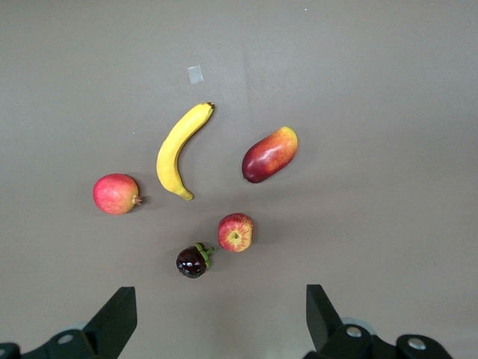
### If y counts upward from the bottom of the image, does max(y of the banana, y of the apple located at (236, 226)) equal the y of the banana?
yes

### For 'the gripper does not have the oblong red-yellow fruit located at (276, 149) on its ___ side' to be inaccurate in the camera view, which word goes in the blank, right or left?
right

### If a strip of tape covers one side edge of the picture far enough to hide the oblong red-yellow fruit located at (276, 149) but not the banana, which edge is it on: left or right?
right

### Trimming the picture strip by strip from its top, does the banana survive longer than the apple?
no

